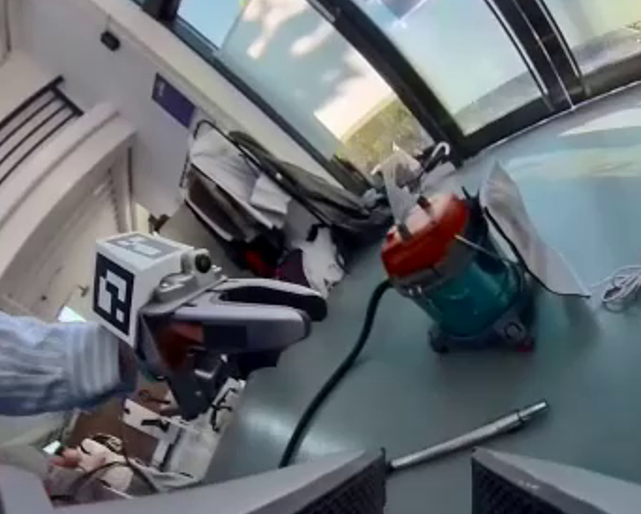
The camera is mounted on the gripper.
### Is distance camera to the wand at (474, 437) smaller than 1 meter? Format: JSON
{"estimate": true}

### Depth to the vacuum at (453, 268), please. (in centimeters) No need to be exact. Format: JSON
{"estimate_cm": 60}

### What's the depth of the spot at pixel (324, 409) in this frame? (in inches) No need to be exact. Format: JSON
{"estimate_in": 48}

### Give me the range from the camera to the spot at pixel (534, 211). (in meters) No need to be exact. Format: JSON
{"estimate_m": 0.91}

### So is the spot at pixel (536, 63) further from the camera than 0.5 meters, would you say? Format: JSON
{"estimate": true}

